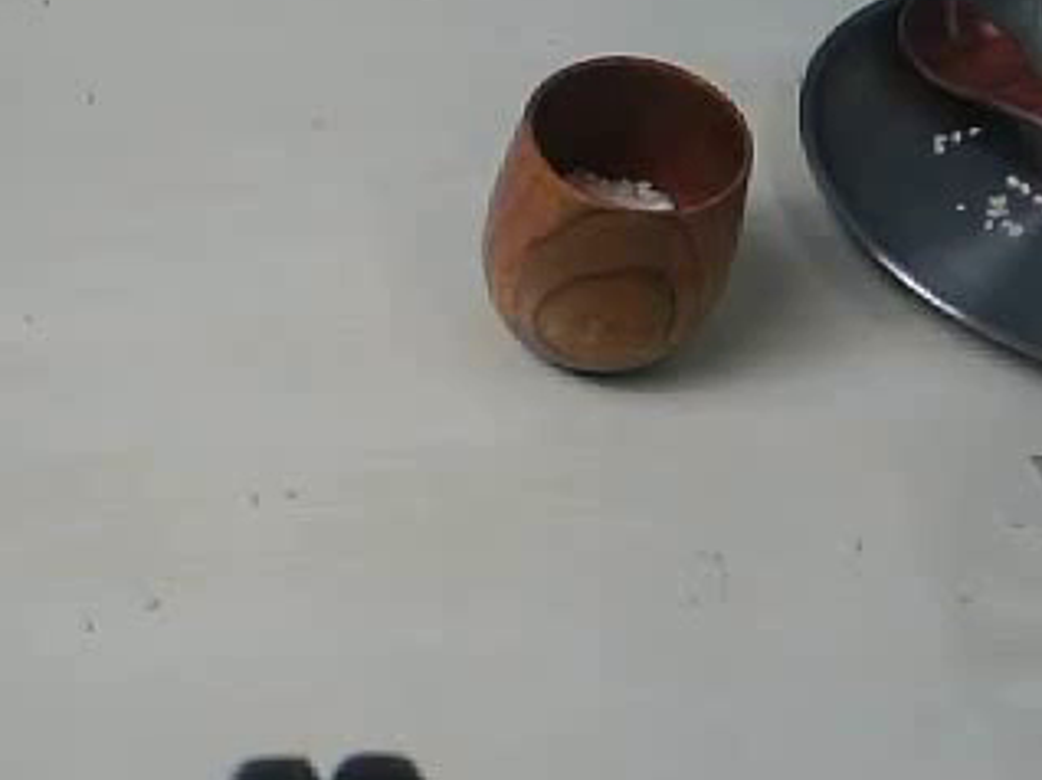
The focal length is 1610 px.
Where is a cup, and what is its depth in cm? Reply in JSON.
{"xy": [607, 276], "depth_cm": 45.7}
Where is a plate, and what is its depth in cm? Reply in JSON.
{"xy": [971, 204], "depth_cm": 56.0}
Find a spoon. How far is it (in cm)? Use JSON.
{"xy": [955, 47], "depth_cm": 59.8}
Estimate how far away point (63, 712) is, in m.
0.425
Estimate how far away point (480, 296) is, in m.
0.522
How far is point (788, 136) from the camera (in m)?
0.579
